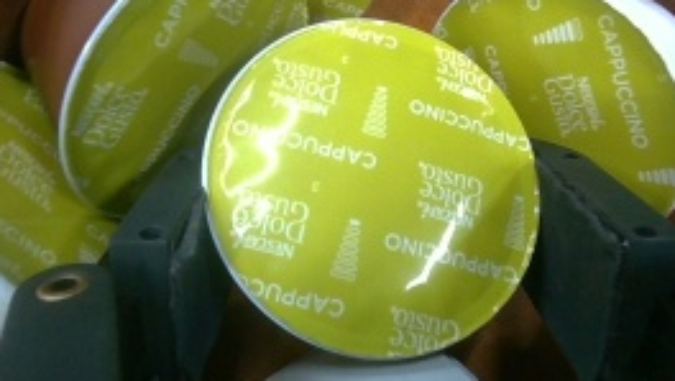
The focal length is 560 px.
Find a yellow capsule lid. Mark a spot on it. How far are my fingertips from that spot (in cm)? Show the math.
Where the fingertips would meet: at (367, 182), depth ~ 11.4 cm
Yellow capsule lid: at (369, 177), depth ~ 7.3 cm
Ahead = object depth - fingertip depth = 7.3 - 11.4 = -4.1 cm
Right of the fingertips ~ -0.3 cm
Down from the fingertips ~ -0.3 cm
Distance = sqrt(ahead**2 + right**2 + down**2) = sqrt((-4.1)**2 + (-0.3)**2 + (-0.3)**2) = 4.1 cm
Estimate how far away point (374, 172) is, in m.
0.074
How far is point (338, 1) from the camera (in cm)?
11.2
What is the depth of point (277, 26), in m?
0.104
